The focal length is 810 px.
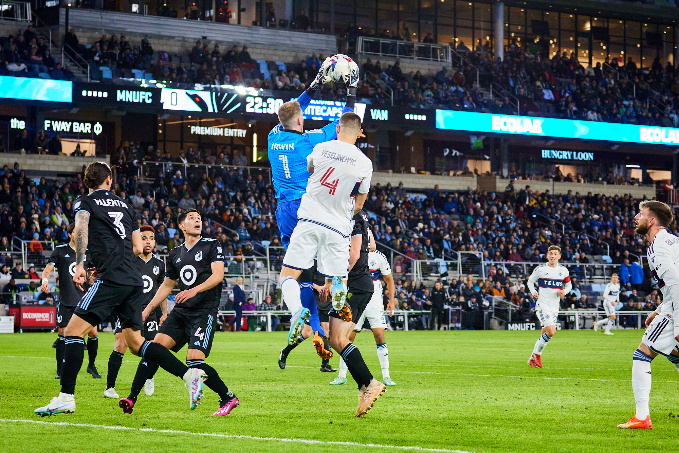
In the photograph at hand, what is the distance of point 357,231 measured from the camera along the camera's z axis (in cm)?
1032

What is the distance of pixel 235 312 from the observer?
2986cm

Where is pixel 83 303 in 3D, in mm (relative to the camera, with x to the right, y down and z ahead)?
(-2525, 754, 7988)

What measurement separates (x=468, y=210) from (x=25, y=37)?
23.1 meters

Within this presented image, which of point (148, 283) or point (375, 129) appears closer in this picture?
point (148, 283)

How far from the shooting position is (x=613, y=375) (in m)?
13.8

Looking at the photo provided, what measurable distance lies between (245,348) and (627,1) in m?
49.3

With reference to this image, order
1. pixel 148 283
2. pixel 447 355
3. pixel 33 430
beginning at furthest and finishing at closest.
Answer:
1. pixel 447 355
2. pixel 148 283
3. pixel 33 430

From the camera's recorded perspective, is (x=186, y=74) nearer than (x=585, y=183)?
Yes

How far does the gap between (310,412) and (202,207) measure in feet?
87.5

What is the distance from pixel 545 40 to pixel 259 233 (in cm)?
3453

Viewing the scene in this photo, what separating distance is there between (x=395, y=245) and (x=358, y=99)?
34.6ft

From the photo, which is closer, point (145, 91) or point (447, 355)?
point (447, 355)

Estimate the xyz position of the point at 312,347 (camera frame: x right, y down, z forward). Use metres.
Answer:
(-0.75, 3.33, 22.41)

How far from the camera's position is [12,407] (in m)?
8.84

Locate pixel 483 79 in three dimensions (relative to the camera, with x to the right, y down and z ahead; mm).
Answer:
(9006, -9175, 50594)

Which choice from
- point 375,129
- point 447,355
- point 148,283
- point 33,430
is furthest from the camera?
point 375,129

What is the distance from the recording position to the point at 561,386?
1184 centimetres

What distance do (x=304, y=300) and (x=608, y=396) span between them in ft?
14.9

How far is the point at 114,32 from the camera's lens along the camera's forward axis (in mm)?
43062

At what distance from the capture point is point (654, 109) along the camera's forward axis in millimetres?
53656

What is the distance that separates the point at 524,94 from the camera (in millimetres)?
49969

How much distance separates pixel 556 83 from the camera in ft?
174
